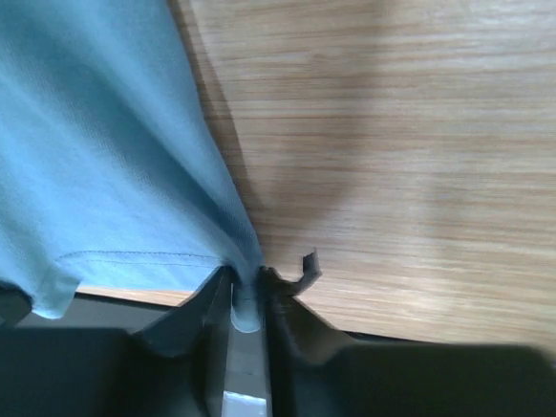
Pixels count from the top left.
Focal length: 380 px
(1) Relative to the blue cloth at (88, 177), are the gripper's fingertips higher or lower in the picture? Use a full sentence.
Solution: The gripper's fingertips are lower in the picture.
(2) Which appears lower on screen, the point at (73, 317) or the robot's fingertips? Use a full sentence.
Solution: In the picture, the point at (73, 317) appears lower than the robot's fingertips.
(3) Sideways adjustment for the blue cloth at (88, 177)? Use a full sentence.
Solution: The off-center distance of the blue cloth from the gripper centerline is 2.3 in to the left.
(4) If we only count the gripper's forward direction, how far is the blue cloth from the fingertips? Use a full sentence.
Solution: The forward offset of the blue cloth from the gripper's fingertips along the tool axis is 0.8 in.
